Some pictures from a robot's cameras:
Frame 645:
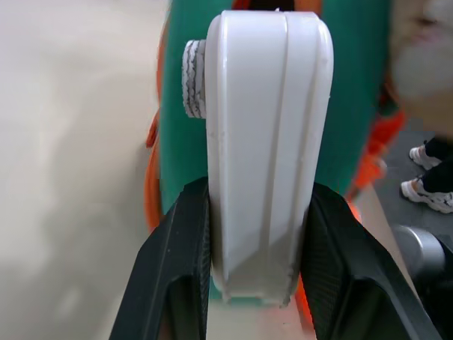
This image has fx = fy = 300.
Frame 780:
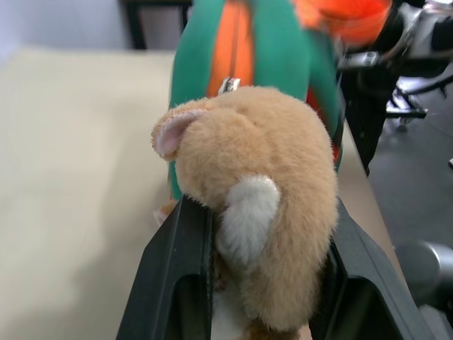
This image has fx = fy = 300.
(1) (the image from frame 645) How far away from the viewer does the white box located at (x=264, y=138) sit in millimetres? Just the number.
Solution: 70
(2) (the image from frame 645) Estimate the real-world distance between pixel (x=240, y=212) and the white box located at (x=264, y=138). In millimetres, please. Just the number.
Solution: 20
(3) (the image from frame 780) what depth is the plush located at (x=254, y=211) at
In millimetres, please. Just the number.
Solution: 63
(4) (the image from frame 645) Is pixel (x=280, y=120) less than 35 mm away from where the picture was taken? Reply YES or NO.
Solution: NO
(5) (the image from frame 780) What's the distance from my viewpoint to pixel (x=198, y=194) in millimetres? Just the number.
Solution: 71
